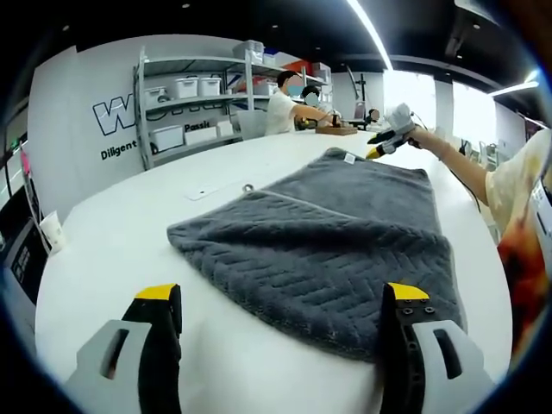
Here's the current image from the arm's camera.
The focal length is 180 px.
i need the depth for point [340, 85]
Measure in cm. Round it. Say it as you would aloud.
Four hundred ninety-four centimetres

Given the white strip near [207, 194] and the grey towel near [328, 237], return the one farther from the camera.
The white strip

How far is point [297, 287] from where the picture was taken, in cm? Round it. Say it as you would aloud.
Fourteen centimetres

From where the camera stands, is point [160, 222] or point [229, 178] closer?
Point [160, 222]

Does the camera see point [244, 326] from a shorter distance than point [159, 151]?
Yes

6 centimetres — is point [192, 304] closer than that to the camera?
No

